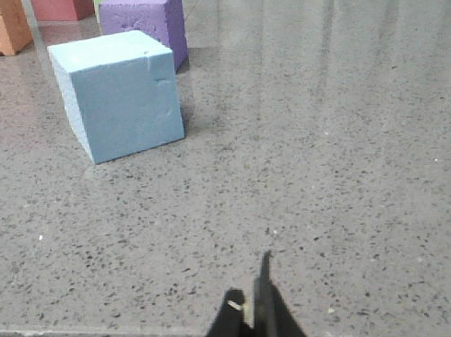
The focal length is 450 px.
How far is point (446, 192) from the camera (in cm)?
24.2
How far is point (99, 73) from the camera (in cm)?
26.0
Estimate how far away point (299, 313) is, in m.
0.180
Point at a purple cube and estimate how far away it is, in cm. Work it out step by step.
Pixel: (151, 11)
Edge pixels: (102, 31), (183, 29)
Apparent span = sqrt((183 - 102)^2 + (31 - 29)^2) = 81 px
True span: about 7.3 cm
Distance from the camera = focal length * true span / apparent span = 450 * 7.3 / 81 = 40.6 cm
